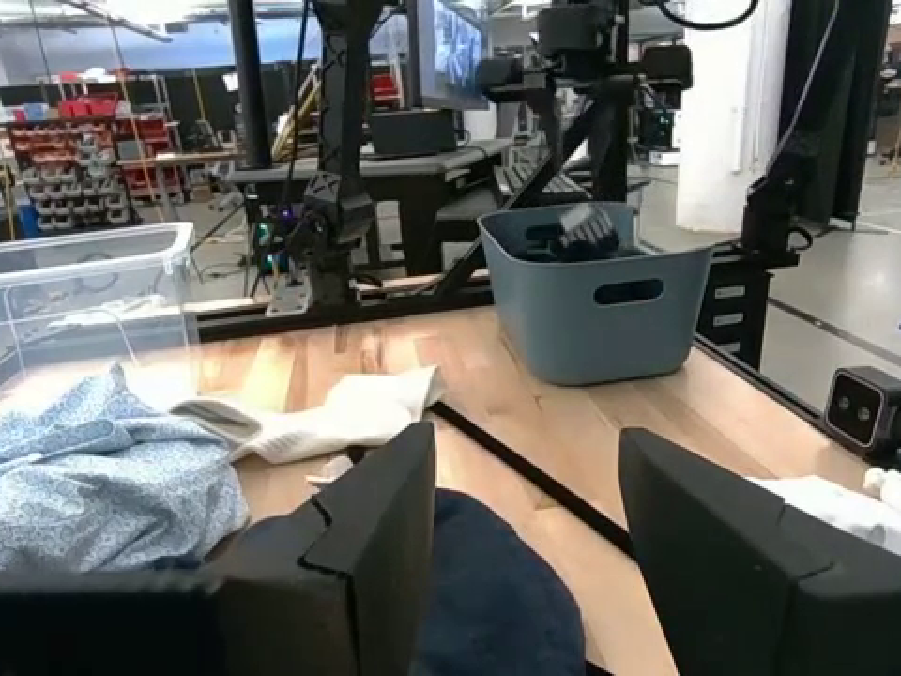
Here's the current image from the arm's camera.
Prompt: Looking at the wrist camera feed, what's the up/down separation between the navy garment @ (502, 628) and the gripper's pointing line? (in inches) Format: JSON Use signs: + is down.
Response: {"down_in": 7.6}

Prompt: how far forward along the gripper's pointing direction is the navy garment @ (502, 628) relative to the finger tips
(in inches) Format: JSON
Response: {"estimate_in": 5.9}

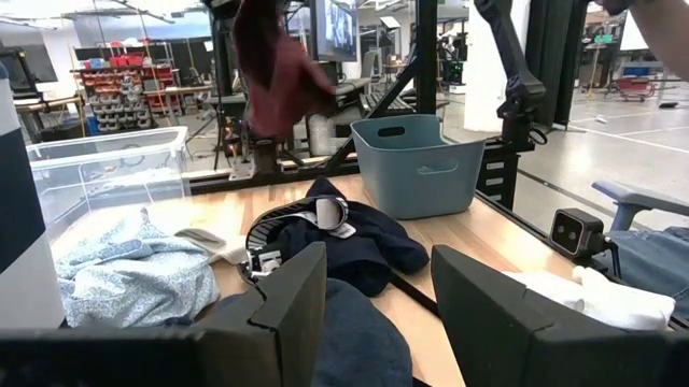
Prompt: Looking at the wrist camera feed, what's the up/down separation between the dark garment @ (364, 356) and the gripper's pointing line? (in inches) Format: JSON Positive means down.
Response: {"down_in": 7.5}

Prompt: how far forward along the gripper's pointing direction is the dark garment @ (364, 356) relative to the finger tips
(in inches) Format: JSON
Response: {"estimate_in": 6.1}

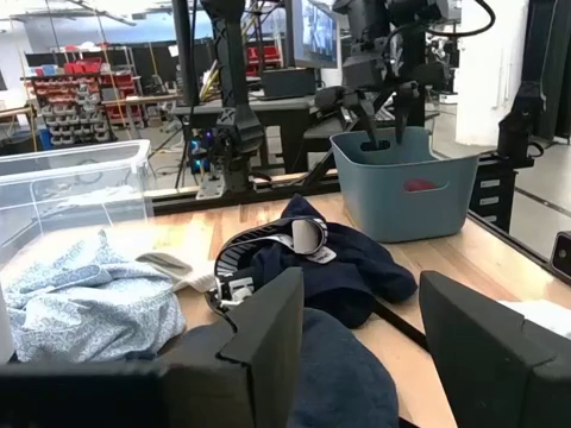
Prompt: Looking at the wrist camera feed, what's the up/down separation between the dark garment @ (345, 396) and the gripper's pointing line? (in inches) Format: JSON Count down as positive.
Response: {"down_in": 7.6}

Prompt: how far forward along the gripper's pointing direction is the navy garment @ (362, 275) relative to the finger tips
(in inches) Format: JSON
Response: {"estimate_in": 12.1}

